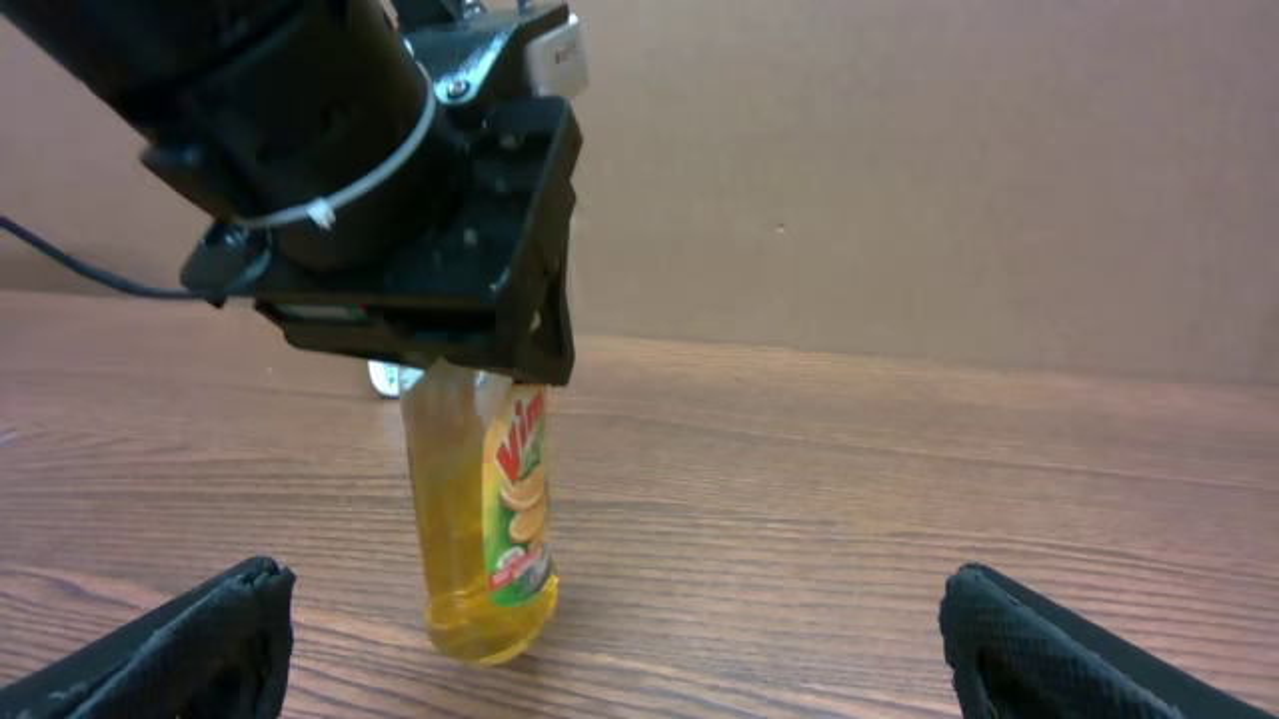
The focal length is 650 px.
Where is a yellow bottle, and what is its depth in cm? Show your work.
Pixel: (472, 416)
Edge pixels: (416, 515), (546, 508)
Size in pixels = sqrt((546 - 416)^2 + (515 - 508)^2) = 130 px
True size: about 4.6 cm
Depth = focal length * true size / size in pixels = 650 * 4.6 / 130 = 23.0 cm
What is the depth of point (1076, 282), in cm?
55.3
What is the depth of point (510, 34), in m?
0.192
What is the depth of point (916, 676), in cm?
29.6
